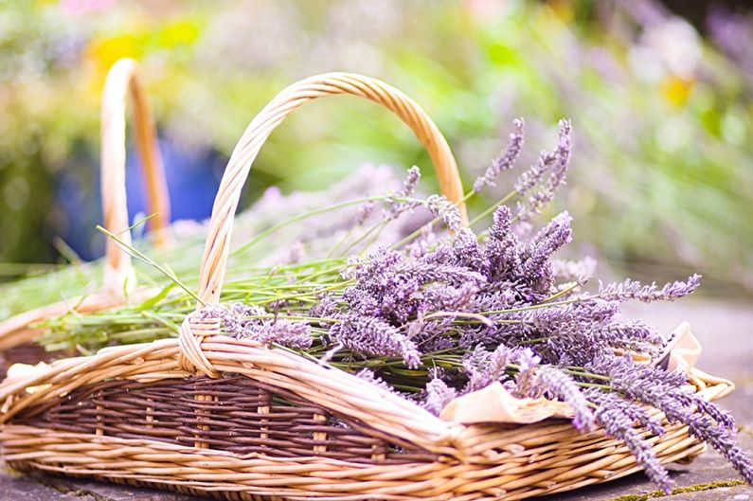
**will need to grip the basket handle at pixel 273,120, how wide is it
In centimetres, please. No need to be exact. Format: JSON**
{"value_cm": 14}

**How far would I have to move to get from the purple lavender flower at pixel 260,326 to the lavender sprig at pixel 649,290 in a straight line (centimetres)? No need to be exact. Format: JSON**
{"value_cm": 22}

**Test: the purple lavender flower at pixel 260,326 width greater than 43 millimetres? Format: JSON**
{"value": false}

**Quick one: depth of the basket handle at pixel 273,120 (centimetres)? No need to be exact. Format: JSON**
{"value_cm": 75}

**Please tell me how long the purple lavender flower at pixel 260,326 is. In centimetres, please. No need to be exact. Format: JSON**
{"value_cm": 6}

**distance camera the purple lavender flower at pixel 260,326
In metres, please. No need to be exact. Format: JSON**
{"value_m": 0.72}

